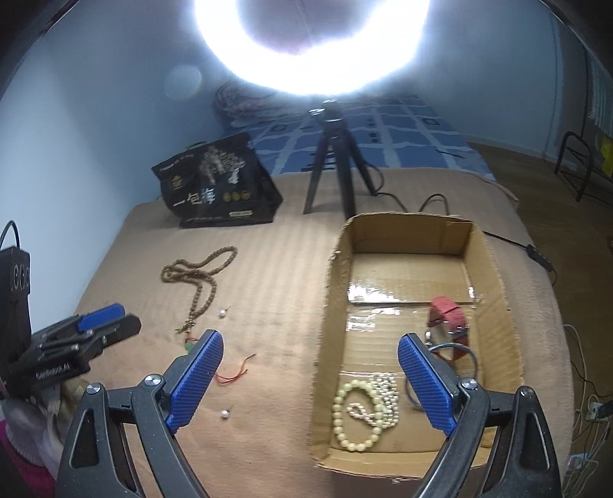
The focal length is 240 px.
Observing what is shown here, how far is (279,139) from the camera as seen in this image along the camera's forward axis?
716 mm

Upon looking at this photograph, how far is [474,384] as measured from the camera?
64mm

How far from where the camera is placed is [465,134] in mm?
1156

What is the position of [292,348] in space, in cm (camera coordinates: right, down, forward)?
(-1.8, 9.1, 25.0)

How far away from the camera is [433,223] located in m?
0.25

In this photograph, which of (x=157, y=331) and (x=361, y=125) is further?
(x=361, y=125)

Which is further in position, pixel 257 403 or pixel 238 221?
pixel 238 221

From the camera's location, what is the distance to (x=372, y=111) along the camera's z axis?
784mm

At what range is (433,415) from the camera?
6.8cm

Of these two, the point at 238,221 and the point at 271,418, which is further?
the point at 238,221

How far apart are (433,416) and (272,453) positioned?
18.7 cm

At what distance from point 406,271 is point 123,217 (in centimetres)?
75.8

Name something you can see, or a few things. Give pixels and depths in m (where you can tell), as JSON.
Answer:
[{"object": "pale bead bracelet", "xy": [351, 418]}, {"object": "red watch", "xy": [448, 318], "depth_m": 0.172}, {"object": "pearl strand", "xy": [383, 402]}, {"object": "cardboard box", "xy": [333, 291], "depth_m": 0.228}]

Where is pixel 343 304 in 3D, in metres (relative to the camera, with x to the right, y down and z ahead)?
(0.038, 0.041, 0.250)

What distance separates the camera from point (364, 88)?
778mm

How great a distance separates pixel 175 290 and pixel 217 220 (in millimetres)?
158

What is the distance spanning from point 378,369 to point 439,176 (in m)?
0.40

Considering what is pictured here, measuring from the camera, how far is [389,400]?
7.12 inches
